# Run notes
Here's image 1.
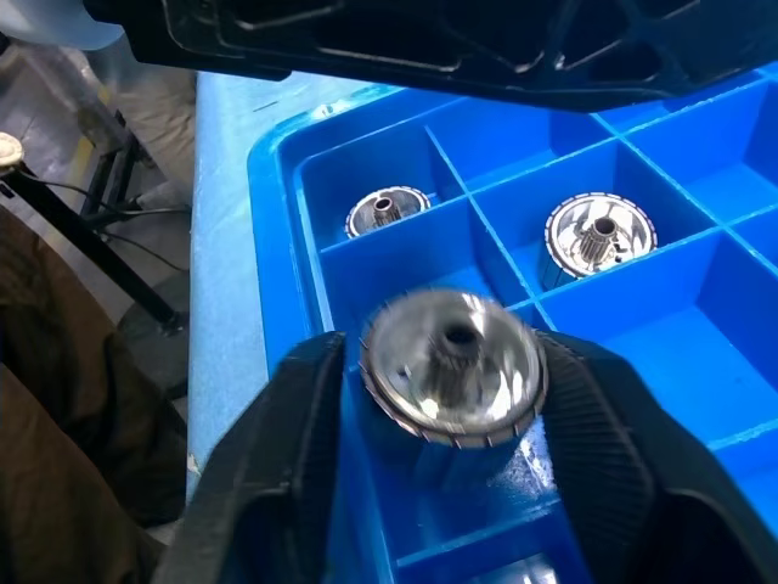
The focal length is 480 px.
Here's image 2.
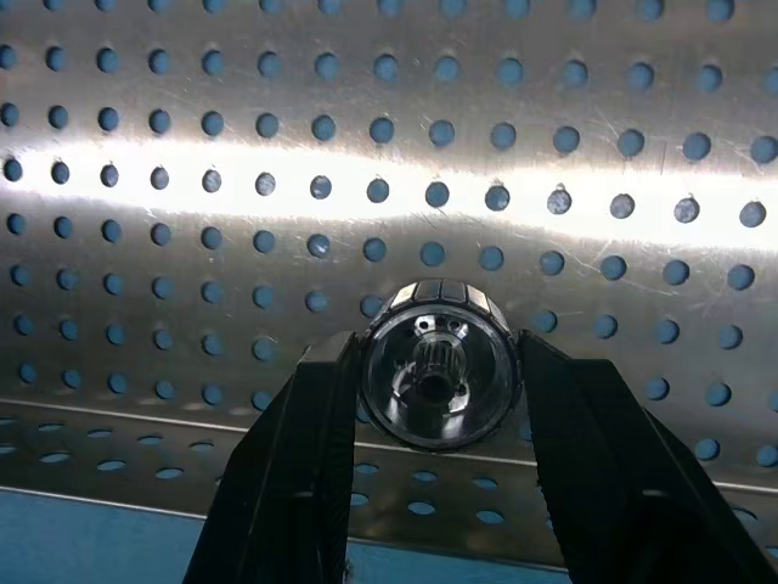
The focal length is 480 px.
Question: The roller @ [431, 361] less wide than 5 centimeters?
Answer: yes

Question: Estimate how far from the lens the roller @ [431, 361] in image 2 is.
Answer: I'd estimate 9.8 centimeters.

